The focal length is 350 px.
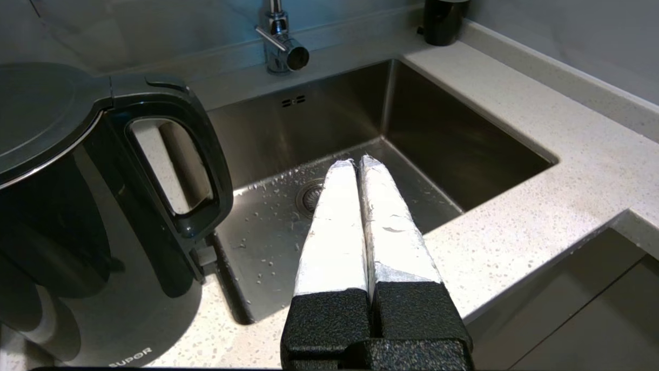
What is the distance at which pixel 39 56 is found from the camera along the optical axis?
51.1 centimetres

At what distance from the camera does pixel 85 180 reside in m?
0.20

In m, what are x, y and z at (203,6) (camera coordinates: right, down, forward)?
(-0.212, -0.302, 0.590)

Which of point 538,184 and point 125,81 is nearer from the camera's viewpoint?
point 125,81

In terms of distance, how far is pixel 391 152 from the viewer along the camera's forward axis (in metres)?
0.86

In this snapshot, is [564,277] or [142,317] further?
[564,277]

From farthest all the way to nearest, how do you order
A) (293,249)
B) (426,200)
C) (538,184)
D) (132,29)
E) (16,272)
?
(426,200) > (293,249) > (132,29) > (538,184) > (16,272)

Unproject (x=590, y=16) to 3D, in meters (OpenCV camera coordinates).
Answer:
(0.430, -0.278, 0.581)

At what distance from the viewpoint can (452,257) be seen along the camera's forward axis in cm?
40.3

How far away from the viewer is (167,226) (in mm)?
289

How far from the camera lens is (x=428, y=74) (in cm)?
69.9

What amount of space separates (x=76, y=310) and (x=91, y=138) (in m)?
0.13

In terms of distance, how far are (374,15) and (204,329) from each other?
72.1 cm

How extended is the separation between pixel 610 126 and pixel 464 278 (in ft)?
1.38

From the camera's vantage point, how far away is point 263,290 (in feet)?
2.05

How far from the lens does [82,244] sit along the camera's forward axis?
0.707ft

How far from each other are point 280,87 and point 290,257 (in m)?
0.32

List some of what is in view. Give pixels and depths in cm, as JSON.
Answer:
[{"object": "electric kettle", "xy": [60, 217], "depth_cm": 19.6}, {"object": "counter", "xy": [518, 217], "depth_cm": 44.6}, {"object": "sink", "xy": [281, 125], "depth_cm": 71.1}]
